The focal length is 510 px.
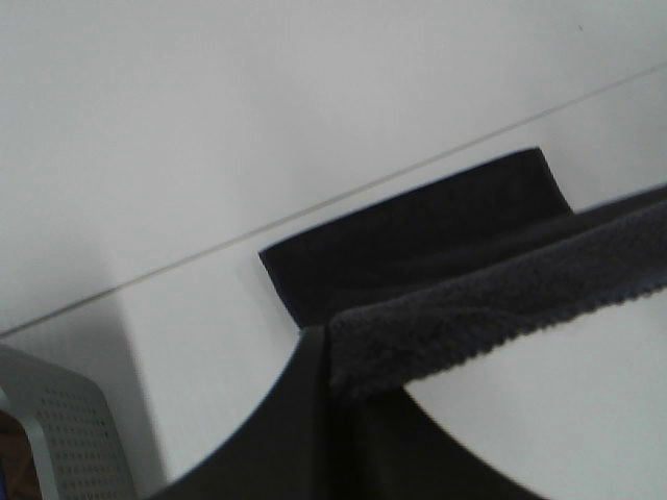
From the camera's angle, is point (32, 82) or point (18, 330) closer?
point (18, 330)

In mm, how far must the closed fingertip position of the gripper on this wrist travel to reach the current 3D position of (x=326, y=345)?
18

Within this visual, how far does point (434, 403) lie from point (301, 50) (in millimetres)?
464

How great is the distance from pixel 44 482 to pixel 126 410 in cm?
18.7

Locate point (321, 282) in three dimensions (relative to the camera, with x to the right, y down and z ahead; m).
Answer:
(-0.011, 0.058, 0.536)

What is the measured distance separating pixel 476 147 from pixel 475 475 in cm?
57.1

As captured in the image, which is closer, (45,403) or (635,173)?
(45,403)

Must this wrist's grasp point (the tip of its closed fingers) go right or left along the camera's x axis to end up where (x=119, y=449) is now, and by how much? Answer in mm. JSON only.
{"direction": "left", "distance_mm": 188}

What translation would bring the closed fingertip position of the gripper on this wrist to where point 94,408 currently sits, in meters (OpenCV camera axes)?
(-0.201, 0.123, 0.320)

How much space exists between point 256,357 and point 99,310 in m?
0.177

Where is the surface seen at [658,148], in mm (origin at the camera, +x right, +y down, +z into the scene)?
(365, -88, 581)

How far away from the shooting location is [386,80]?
64.9 centimetres

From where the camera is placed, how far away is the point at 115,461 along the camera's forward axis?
43.9cm

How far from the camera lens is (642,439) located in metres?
0.459

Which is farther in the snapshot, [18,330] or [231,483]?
[18,330]

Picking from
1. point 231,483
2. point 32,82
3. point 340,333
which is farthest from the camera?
point 32,82

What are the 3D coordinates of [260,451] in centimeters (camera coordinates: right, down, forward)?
(-1.0, 3.0, 6.9)

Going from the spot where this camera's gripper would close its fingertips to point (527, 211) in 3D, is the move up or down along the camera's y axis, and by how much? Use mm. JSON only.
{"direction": "up", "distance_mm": 48}

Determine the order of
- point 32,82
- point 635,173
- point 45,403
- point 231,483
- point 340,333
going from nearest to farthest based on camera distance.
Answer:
point 231,483, point 340,333, point 45,403, point 635,173, point 32,82

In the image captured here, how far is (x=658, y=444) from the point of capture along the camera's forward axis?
1.498ft

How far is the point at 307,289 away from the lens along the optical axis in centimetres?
53.4

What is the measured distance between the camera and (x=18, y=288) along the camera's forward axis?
561 millimetres

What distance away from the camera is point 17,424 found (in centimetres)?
43.8

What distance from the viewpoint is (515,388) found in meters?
0.485

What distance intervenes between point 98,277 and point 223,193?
162mm

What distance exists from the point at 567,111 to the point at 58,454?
1.974ft

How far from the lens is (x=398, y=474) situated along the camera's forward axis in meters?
0.063
